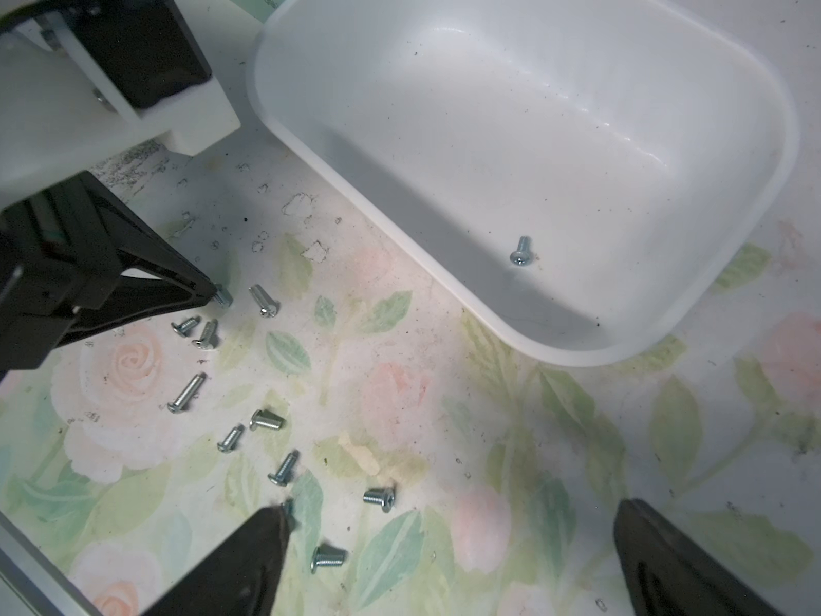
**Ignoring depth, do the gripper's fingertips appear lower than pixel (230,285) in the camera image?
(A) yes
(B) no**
(A)

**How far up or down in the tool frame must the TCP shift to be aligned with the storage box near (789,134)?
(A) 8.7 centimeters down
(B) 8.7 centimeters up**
(B)

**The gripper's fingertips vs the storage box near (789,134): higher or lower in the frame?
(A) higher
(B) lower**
(B)

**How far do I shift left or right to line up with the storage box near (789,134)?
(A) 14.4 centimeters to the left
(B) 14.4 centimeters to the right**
(B)

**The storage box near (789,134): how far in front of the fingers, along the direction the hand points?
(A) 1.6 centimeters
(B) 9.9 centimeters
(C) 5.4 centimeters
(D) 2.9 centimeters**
(B)

